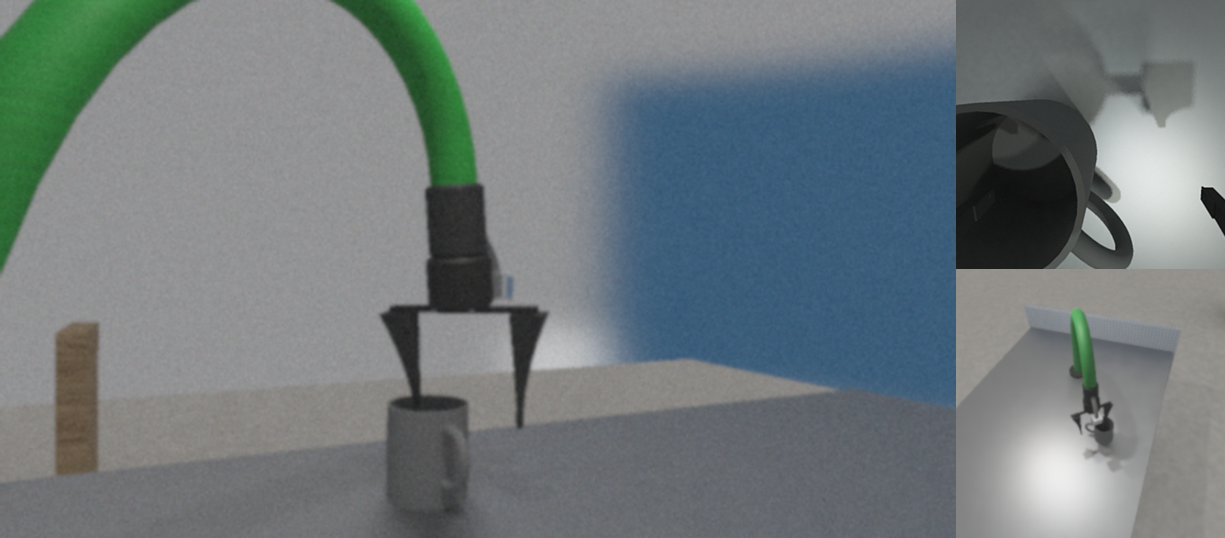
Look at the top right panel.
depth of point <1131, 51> 16.5 centimetres
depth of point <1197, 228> 18.0 centimetres
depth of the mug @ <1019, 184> 18.2 centimetres
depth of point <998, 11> 16.9 centimetres
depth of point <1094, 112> 17.4 centimetres
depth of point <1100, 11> 16.3 centimetres
